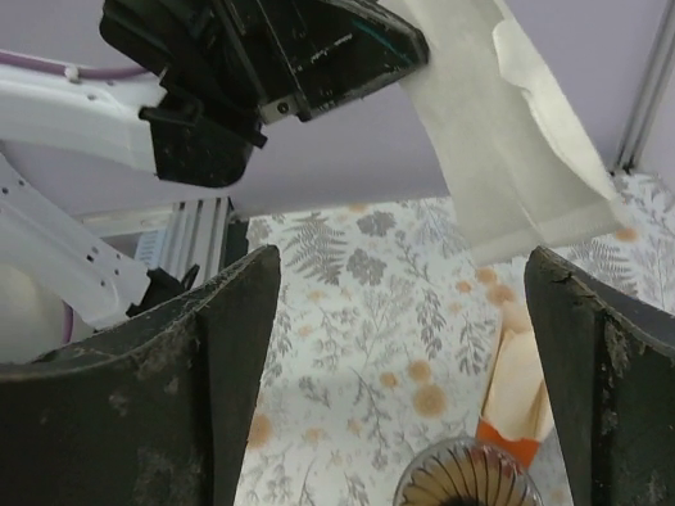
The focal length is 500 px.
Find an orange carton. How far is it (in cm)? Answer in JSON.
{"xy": [520, 403], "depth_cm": 47.7}
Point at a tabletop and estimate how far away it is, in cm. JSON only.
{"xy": [347, 339], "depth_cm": 65.0}
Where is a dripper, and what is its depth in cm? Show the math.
Location: (462, 474)
Endpoints: (404, 470), (522, 470)
Span in the image = 522 - 404 = 118 px
Actual span: about 9.1 cm
Depth = focal length * actual span / span in the image = 500 * 9.1 / 118 = 38.6 cm
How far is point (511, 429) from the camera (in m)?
0.45
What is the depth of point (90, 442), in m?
0.06
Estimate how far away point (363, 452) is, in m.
0.55
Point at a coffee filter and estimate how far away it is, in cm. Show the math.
Location: (502, 140)
Endpoints: (430, 138), (559, 85)
Span in the image = sqrt((559 - 430)^2 + (138 - 85)^2) = 139 px
Actual span: about 5.5 cm
Depth = focal length * actual span / span in the image = 500 * 5.5 / 139 = 19.8 cm
